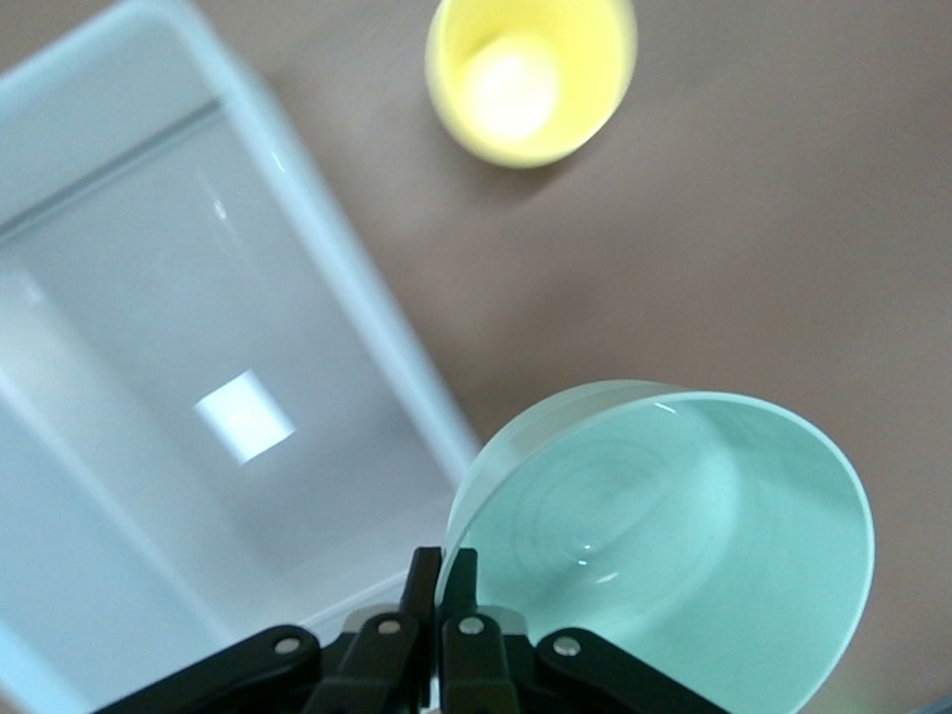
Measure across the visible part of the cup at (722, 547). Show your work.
Actual size: about 12.2 cm
Opposite edges: (477, 459), (865, 599)
Size in pixels = sqrt((865 - 477)^2 + (599 - 459)^2) = 412 px
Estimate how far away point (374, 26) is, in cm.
28.4
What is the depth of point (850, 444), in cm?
38.0
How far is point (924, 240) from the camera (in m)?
0.337
